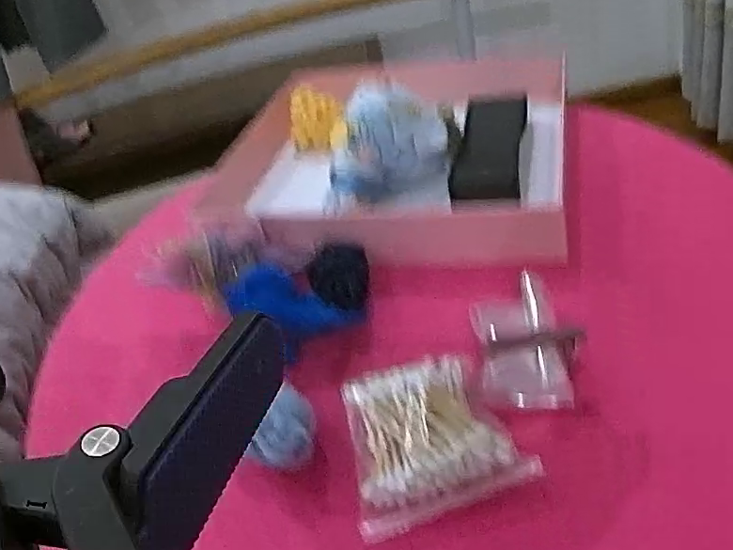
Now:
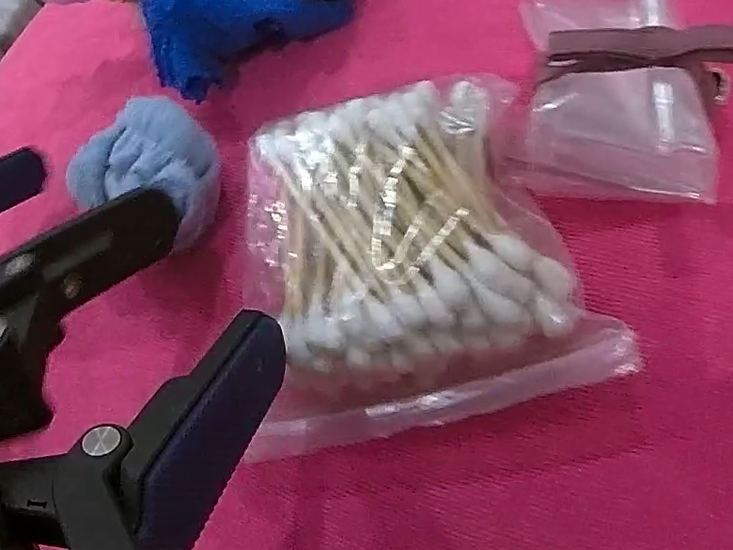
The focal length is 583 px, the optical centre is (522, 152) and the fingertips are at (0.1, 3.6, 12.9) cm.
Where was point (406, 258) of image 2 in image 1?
[436, 439]
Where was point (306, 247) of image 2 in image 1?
[384, 442]
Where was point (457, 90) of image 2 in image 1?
[444, 362]
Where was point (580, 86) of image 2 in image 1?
[505, 357]
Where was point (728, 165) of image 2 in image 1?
[581, 387]
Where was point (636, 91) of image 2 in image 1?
[531, 354]
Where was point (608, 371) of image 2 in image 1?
[531, 477]
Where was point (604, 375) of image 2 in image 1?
[530, 479]
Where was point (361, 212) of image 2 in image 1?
[410, 422]
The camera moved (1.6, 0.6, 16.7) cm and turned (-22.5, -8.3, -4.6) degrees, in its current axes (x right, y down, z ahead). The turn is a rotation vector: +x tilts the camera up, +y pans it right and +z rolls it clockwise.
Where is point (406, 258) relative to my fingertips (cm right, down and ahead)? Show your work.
Same point in image 1: (436, 439)
Lens distortion: too large to triangulate
Depth by eye ≈ 11.7 cm
Right of the camera = (x − centre x) × depth / focal length = (406 − 522) × 11.7 / 583 = -2.3 cm
Down from the camera = (y − centre y) × depth / focal length = (258 − 152) × 11.7 / 583 = 2.1 cm
Offset = (right, down, depth) − fingertips = (-2.3, 2.1, 11.7) − (0.1, 3.6, 12.9) = (-2.4, -1.5, -1.2) cm
Between the fingers? maybe
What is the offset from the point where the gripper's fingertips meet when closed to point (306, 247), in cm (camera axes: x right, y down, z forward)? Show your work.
Same point in image 1: (384, 442)
Lens distortion: too large to triangulate
Depth by eye ≈ 12.4 cm
Right of the camera ≈ -4.9 cm
Down from the camera ≈ 2.1 cm
Offset = (right, down, depth) − fingertips = (-4.9, 2.1, 12.4) − (0.1, 3.6, 12.9) = (-5.0, -1.5, -0.5) cm
Between the fingers? maybe
